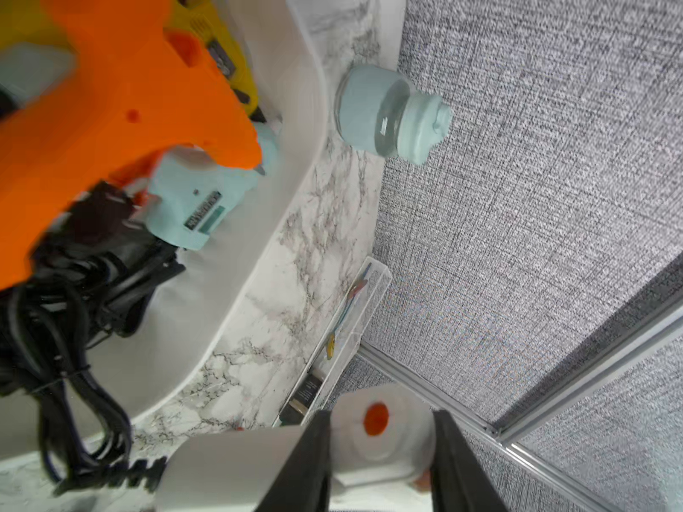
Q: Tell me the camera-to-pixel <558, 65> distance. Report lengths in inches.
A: 12.6 inches.
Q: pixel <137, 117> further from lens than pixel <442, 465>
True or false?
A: True.
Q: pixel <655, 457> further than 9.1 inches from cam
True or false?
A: True.
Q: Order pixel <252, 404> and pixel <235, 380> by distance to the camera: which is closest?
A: Pixel <235, 380>.
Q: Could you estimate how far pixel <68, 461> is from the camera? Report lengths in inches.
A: 6.0 inches.
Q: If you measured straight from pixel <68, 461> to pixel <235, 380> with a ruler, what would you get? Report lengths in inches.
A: 9.6 inches.
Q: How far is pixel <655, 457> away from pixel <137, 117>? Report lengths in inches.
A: 35.4 inches.
